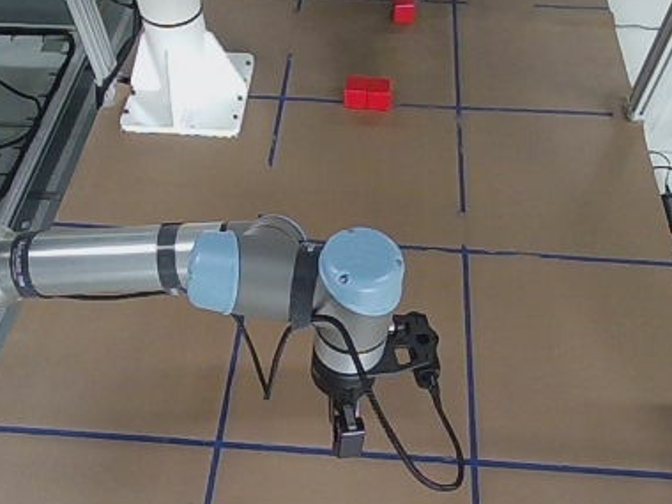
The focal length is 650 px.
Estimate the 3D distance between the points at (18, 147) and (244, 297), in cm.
219.1
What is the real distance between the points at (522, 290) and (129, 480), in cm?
73.4
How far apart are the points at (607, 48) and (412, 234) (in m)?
0.766
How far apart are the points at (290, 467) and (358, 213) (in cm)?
51.8
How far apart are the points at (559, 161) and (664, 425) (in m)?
0.578
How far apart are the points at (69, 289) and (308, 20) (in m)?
1.143
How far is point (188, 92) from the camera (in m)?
1.412
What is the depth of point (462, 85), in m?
1.509
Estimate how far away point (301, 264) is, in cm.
58.4
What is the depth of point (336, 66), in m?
1.555
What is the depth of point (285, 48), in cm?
158.9
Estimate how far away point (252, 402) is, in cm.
106.3
